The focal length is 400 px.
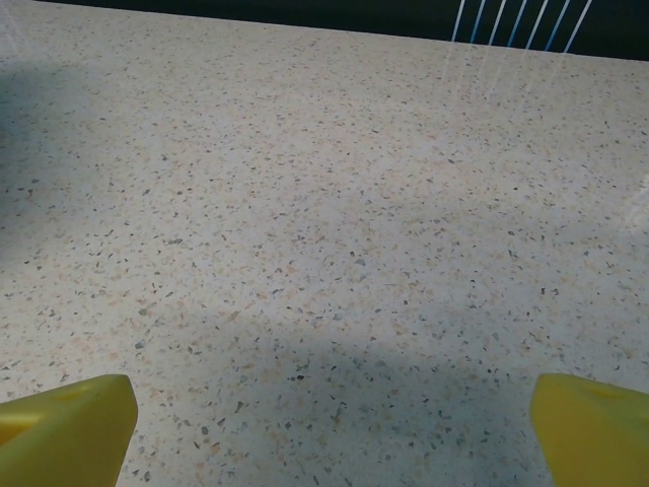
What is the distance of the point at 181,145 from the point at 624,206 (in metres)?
0.290

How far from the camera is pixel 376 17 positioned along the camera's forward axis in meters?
0.404

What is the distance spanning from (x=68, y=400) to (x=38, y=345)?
12.8cm

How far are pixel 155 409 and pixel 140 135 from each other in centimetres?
19.4

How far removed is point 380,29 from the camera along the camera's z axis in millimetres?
411

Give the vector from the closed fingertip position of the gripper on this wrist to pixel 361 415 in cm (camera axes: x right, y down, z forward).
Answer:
(1.3, 3.4, 7.0)

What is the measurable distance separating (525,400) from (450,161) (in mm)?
158

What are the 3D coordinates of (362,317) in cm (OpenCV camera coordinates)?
(1.8, 3.3, 19.2)

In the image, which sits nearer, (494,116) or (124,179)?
(124,179)

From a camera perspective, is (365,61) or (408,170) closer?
(408,170)

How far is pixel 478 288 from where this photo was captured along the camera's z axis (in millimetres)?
204

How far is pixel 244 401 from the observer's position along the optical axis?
0.541 feet

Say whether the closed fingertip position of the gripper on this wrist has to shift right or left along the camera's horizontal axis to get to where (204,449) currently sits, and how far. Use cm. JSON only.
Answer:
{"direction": "left", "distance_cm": 4.9}

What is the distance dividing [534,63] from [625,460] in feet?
1.261

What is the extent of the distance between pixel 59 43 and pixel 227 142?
0.225 metres

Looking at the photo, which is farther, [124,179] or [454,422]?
[124,179]

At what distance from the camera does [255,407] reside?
0.537 feet

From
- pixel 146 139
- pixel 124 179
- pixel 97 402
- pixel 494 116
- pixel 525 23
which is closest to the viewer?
pixel 97 402

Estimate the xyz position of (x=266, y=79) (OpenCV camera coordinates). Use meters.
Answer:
(-0.050, -0.139, 0.328)

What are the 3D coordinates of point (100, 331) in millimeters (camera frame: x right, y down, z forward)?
(-105, 39, 183)

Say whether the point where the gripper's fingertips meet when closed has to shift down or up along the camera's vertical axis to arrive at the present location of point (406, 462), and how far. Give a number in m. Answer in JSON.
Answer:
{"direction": "down", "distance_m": 0.048}

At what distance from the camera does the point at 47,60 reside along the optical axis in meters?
0.338

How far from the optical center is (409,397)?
0.551 ft

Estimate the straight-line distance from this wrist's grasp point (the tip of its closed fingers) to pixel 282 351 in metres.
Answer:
0.090

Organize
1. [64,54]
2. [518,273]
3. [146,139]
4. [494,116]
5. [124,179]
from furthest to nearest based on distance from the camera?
[64,54]
[494,116]
[146,139]
[124,179]
[518,273]

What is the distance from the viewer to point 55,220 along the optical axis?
8.85 inches

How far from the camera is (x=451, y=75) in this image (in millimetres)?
341
